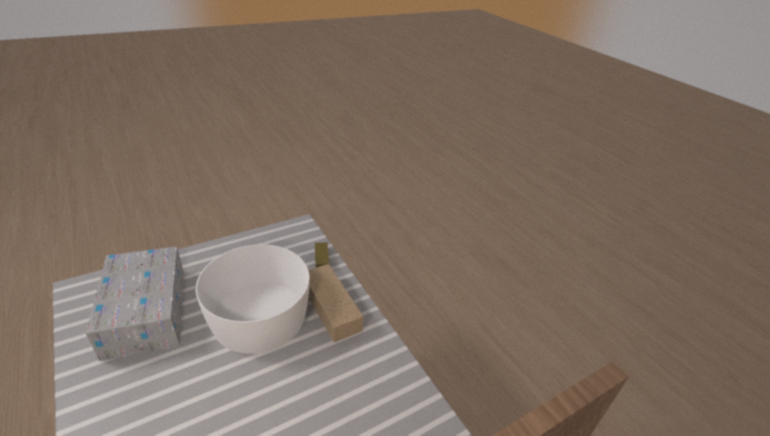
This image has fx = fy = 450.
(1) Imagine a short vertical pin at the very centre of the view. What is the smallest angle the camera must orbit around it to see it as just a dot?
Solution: 54 deg
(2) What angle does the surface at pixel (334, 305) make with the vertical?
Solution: 90 deg
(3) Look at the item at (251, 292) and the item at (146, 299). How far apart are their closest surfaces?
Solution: 1.8 inches
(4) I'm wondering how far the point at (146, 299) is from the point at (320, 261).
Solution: 13.7 inches
